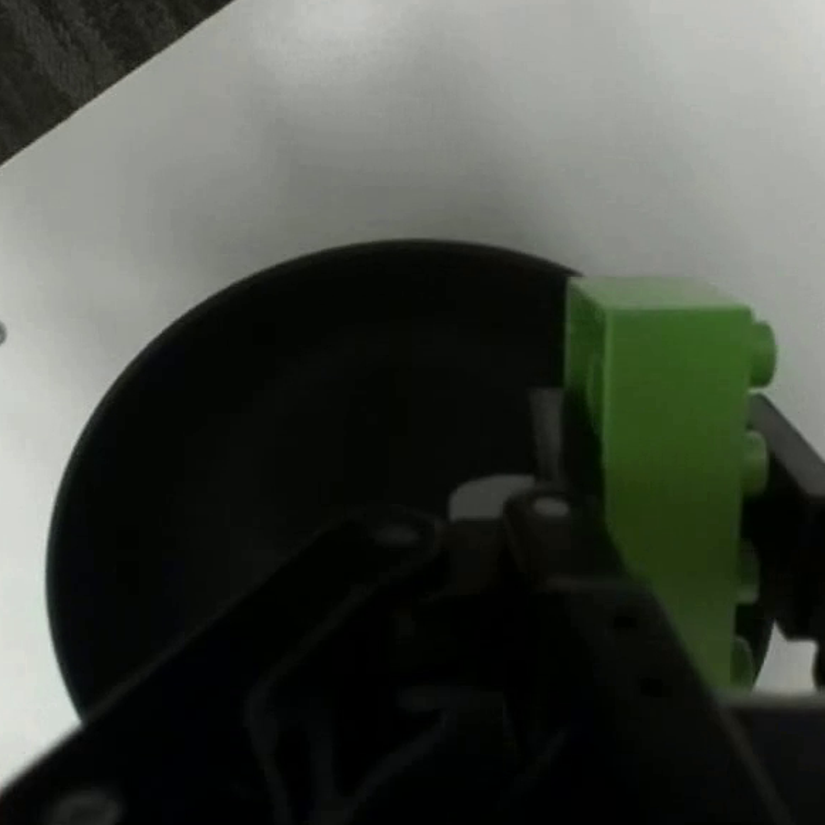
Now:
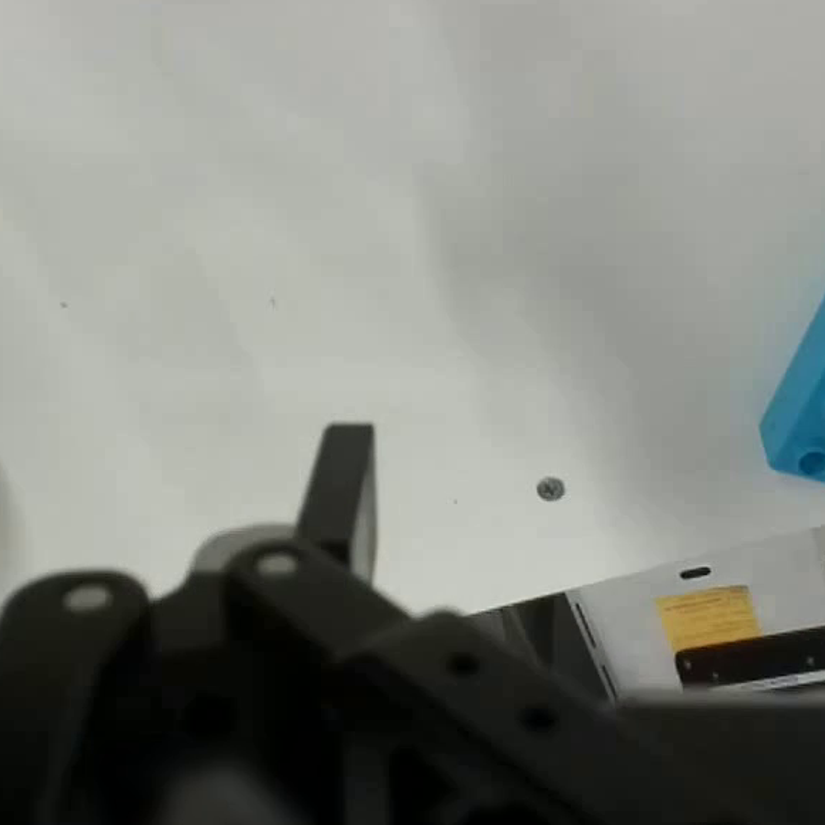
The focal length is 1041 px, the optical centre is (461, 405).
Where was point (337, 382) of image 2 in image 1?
out of view
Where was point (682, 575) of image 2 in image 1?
out of view
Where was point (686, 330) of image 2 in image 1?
out of view
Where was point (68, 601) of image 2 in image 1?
on the gripper
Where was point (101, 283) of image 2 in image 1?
out of view
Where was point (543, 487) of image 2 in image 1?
out of view
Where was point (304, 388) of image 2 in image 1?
out of view
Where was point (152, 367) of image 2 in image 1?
out of view
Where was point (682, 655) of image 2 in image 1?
out of view
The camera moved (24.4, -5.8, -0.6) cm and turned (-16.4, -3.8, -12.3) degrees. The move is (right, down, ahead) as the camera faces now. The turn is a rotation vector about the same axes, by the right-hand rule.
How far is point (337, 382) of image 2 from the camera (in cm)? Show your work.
In image 1: out of view, so can't triangulate
Depth ≈ 28.4 cm
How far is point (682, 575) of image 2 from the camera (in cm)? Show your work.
In image 1: out of view, so can't triangulate
Depth ≈ 88.4 cm
